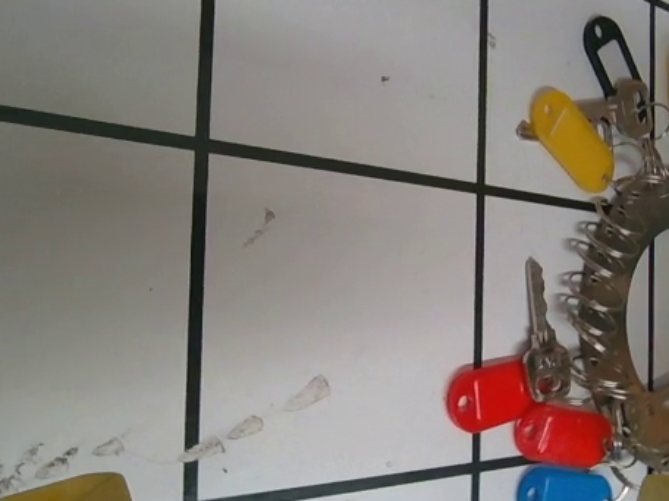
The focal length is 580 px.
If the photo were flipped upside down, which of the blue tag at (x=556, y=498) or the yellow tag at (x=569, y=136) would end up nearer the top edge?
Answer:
the blue tag
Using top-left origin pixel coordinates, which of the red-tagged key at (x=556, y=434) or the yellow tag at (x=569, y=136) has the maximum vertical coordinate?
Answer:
the red-tagged key
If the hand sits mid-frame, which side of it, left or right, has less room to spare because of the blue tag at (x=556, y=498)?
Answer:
right
